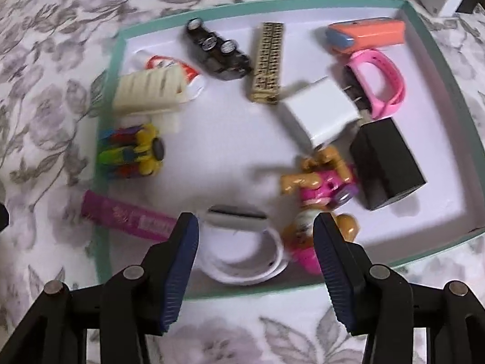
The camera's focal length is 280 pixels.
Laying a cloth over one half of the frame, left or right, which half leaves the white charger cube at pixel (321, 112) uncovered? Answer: left
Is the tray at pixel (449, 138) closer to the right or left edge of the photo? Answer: right
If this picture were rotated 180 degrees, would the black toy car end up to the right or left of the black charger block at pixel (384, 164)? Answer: right
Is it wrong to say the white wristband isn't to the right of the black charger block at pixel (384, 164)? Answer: no
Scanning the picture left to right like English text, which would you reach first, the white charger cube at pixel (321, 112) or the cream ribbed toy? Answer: the cream ribbed toy
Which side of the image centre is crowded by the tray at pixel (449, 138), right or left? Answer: right
